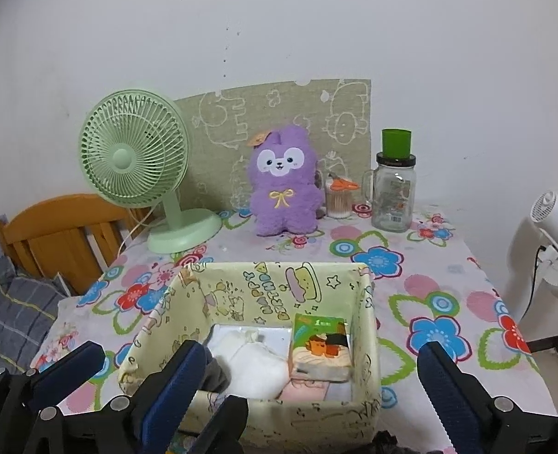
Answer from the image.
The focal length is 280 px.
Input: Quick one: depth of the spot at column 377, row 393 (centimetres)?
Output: ~14.2 centimetres
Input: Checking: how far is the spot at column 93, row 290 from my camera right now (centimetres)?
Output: ~45.9 centimetres
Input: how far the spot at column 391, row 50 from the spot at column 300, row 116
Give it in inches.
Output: ~9.7 inches
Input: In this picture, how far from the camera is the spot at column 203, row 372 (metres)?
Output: ~0.105 metres
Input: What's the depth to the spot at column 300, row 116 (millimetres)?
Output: ~574 millimetres
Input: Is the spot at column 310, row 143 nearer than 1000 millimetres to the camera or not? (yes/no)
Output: yes
